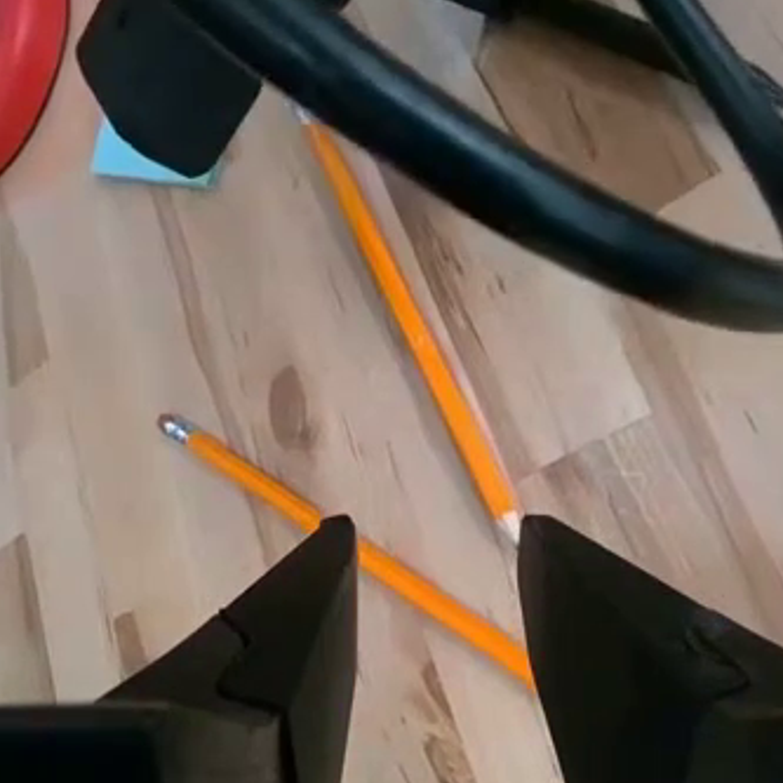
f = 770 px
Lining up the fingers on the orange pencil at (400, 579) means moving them 0.1 inches left and 2.8 inches down.
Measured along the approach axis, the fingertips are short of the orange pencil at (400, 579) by 4.0 inches.
